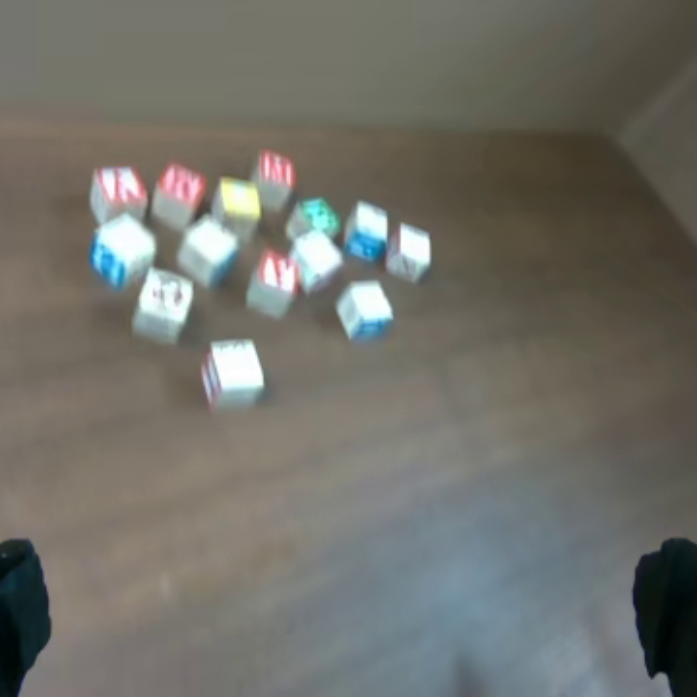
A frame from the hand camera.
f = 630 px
[request] Moving sideways at a steady speed, the blue-edged cube at pixel (x=124, y=242) would exit the picture quickest by heading which way, right or left?
[reply] left
[request] From the camera's view, if the gripper moved a little rightward, would the space between it and the blue-edged cube at pixel (x=124, y=242) get larger or smaller?
[reply] larger
[request] Swinging the camera left or right would put the red-faced cube at pixel (x=121, y=194) closer to the centre of view. Which is it?
[reply] left
